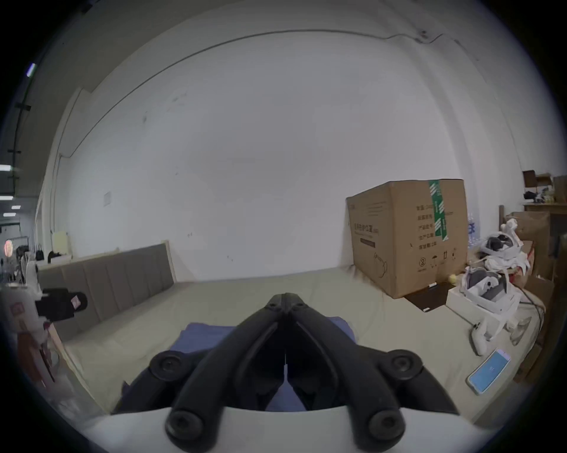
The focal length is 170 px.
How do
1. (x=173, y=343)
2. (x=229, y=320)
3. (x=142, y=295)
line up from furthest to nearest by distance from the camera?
(x=142, y=295), (x=229, y=320), (x=173, y=343)

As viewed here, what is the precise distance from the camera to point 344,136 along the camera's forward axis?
1142mm

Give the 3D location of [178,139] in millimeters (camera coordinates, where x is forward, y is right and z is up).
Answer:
(1229, -983, 814)

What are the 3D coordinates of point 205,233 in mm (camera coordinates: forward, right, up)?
(1247, -626, -50)

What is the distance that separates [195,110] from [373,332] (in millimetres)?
2018

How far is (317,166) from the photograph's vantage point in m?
1.176

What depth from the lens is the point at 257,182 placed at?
1210 millimetres

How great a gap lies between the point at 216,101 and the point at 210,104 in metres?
0.062

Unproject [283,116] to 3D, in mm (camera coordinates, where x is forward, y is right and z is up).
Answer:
(1170, 4, 891)

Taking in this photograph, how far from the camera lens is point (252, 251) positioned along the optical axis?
1.231m

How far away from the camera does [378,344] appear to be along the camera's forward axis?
0.363 meters

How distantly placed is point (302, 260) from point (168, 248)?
1.164m

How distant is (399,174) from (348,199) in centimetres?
53.8

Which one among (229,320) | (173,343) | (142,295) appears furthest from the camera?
(142,295)

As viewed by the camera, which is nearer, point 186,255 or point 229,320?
point 229,320

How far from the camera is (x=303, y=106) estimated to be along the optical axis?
115.1 centimetres

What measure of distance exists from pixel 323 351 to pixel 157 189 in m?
1.742

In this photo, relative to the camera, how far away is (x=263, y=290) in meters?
0.950

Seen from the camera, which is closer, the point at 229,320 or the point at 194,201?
the point at 229,320

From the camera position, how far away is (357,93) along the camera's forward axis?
109.3cm

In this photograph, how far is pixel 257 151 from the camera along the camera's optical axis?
3.933 ft

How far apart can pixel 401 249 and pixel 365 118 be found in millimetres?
1166
